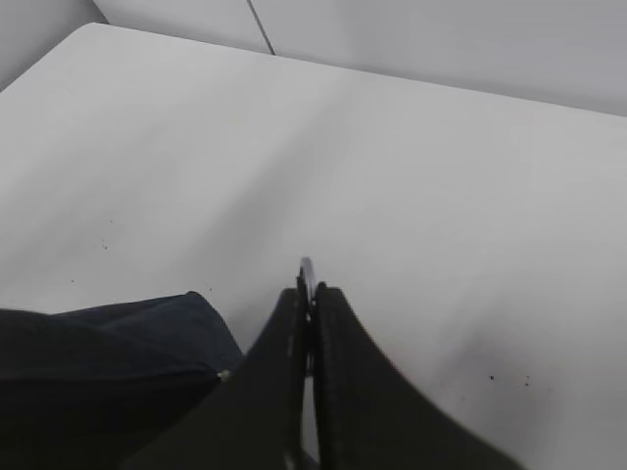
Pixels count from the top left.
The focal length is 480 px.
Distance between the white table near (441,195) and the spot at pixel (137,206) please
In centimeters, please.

25 centimeters

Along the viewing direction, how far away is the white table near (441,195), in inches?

12 inches

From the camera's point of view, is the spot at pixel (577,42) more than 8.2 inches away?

yes

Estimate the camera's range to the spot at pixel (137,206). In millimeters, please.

407 millimeters

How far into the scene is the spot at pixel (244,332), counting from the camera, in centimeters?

30 centimeters

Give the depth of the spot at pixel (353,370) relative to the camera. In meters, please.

0.08 meters

